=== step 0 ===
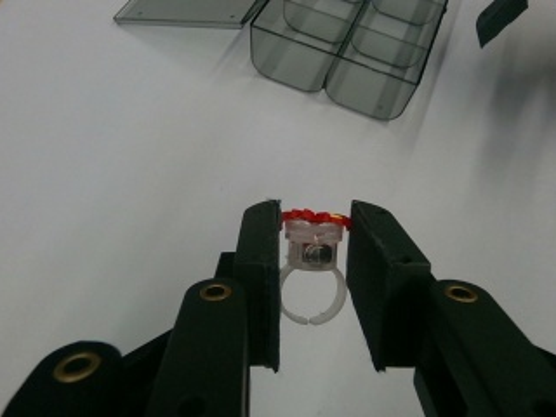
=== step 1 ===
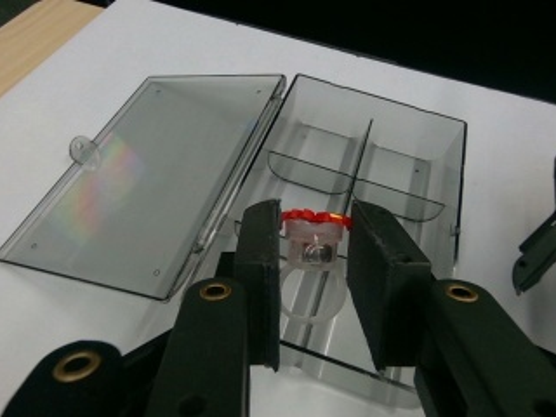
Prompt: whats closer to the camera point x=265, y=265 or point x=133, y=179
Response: Point x=265, y=265

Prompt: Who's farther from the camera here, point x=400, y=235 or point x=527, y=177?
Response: Point x=527, y=177

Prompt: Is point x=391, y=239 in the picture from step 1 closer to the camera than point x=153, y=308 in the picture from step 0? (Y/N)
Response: Y

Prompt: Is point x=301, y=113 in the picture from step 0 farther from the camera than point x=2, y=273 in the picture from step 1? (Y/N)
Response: Y

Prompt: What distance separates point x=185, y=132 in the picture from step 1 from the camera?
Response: 0.287 metres

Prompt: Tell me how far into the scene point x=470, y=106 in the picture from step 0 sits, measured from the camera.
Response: 0.301 metres

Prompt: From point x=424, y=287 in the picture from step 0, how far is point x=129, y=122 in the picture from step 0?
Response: 0.254 metres

